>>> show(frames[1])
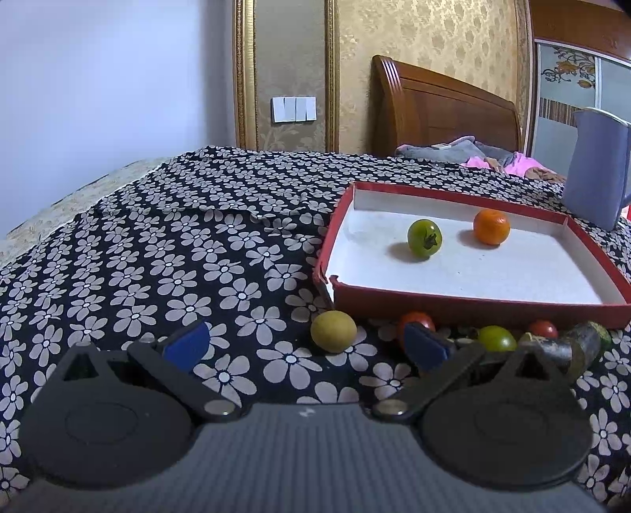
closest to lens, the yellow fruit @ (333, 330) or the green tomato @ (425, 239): The yellow fruit
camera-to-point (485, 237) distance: 27.2 centimetres
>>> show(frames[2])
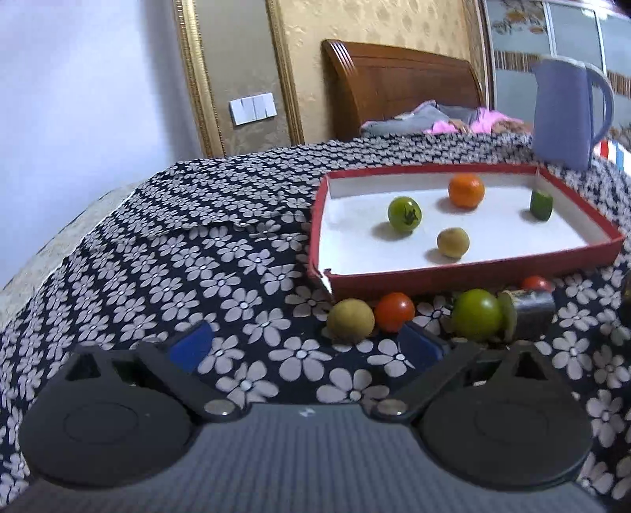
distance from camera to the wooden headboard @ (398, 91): 129.8 centimetres
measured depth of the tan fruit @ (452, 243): 22.4 centimetres
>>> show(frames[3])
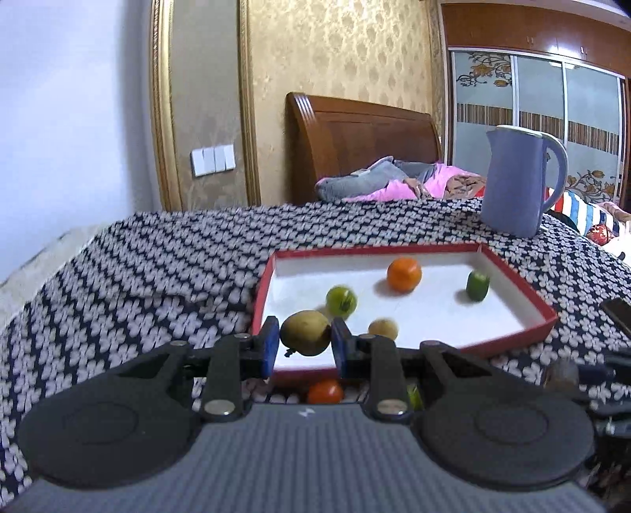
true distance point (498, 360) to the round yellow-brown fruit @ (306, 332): 23.0 centimetres
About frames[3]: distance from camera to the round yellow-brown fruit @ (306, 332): 12.5 centimetres
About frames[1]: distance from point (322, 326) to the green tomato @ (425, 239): 13.6 centimetres
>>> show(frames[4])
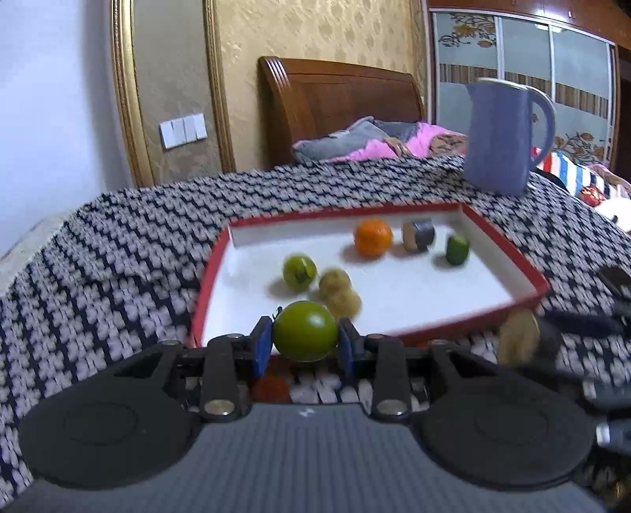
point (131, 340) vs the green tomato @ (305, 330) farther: Point (131, 340)
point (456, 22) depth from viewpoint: 230.7 centimetres
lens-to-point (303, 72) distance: 120.1 centimetres
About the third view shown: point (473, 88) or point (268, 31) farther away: Point (473, 88)
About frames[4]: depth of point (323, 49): 133.8 centimetres
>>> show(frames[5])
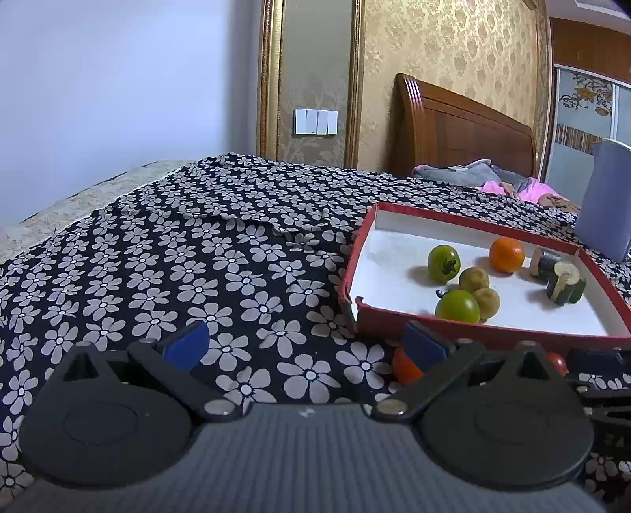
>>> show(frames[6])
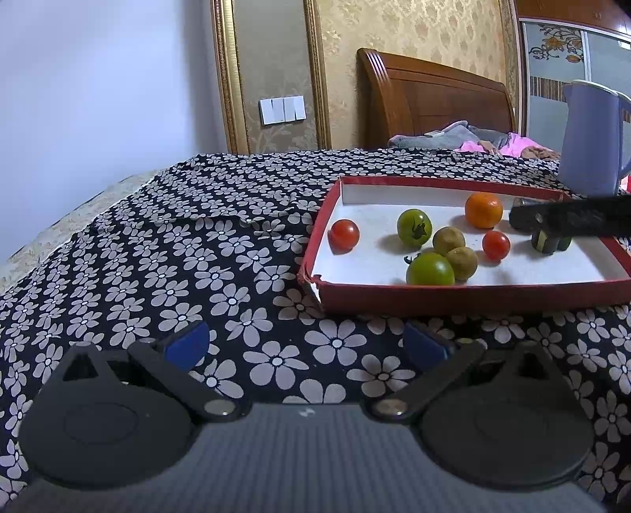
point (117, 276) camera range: 26.2 centimetres
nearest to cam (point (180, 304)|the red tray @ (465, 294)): The red tray @ (465, 294)
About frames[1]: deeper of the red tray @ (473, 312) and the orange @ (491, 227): The orange
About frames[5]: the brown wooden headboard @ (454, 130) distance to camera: 125.6 centimetres
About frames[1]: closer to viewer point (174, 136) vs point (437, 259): Point (437, 259)
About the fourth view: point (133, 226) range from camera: 44.6 centimetres
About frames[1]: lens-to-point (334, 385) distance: 14.4 centimetres
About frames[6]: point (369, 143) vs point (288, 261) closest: Point (288, 261)
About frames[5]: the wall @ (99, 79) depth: 57.2 centimetres
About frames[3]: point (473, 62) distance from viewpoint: 257.9 centimetres
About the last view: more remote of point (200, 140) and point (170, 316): Point (200, 140)
